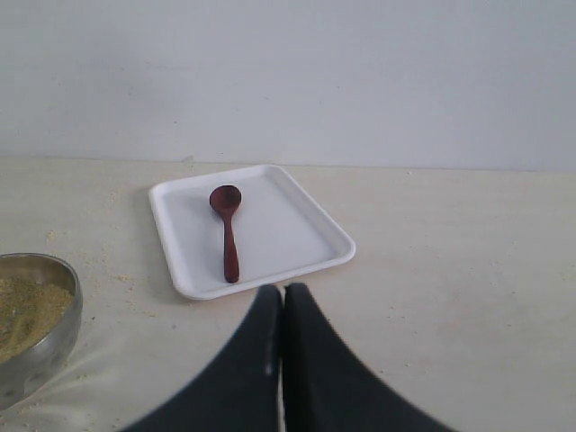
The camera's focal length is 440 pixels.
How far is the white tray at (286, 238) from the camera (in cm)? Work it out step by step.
Actual span ~ 19.5 cm
Edge pixels: (162, 247), (319, 207)
Span in the image = sqrt((319 - 162)**2 + (247 - 207)**2) = 162 px
Distance = focal length * actual span / span in the image = 440 * 19.5 / 162 = 53.0 cm
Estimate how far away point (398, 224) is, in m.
0.543
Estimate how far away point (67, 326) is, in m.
0.318
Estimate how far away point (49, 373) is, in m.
0.317
